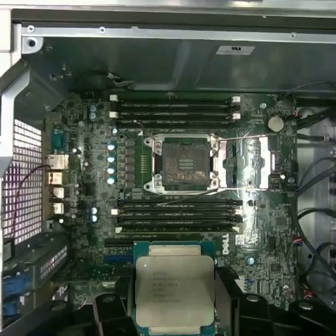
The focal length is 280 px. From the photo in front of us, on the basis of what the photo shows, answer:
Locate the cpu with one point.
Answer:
(173, 288)

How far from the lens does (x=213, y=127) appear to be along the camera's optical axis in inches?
13.76

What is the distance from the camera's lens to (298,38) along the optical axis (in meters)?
0.207

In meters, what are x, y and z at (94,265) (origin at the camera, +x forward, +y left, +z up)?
(0.334, 0.090, -0.119)

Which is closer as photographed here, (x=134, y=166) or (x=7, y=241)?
(x=7, y=241)

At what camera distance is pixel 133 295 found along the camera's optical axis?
140 millimetres

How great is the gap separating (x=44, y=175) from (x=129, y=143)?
10.4cm

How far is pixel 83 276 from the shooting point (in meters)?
0.274

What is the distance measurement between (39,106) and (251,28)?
0.197 metres

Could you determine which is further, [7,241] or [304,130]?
[304,130]

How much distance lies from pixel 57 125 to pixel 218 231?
238 mm

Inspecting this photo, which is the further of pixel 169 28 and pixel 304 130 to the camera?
pixel 304 130

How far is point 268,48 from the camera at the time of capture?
0.760ft

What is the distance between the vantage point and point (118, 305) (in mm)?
101

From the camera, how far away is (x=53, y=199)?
0.319 meters

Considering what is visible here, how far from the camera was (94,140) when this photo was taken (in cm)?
34.1

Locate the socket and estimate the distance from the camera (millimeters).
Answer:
(185,163), 345 millimeters

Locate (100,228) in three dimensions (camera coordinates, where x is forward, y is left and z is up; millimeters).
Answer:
(338, 83, -75)

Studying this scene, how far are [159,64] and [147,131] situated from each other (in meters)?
0.101
